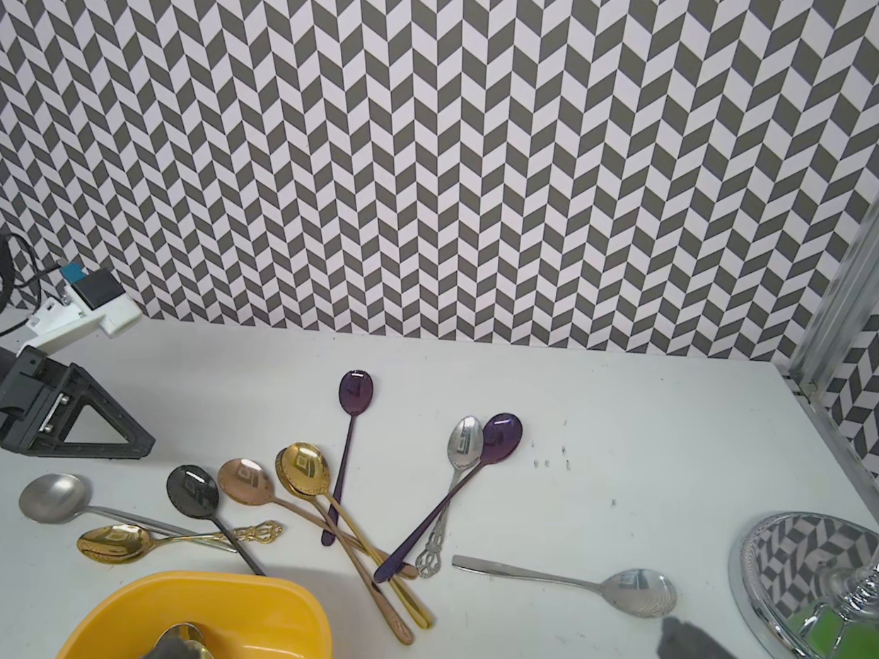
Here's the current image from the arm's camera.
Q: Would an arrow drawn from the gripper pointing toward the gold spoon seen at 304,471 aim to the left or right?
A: left
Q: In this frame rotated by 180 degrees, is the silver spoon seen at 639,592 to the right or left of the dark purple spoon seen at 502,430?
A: left
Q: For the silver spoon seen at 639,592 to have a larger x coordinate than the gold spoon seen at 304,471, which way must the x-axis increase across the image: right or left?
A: right
